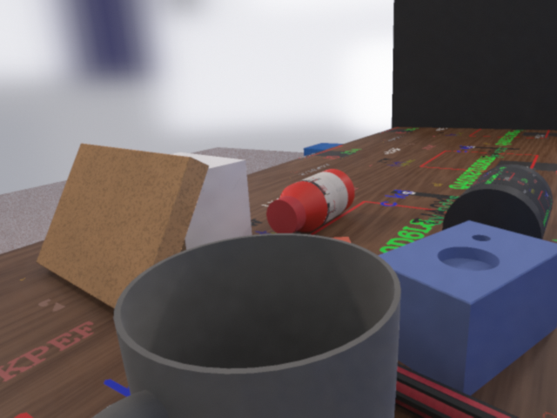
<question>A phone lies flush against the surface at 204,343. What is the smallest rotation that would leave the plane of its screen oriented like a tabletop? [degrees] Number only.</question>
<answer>88</answer>
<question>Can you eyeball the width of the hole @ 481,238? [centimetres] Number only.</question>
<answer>1</answer>
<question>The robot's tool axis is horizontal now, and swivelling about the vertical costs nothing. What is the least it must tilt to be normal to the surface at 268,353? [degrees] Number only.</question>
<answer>2</answer>
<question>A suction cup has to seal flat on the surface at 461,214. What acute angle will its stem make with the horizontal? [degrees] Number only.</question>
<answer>0</answer>
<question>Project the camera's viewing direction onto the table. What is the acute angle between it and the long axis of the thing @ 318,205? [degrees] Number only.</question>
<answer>36</answer>
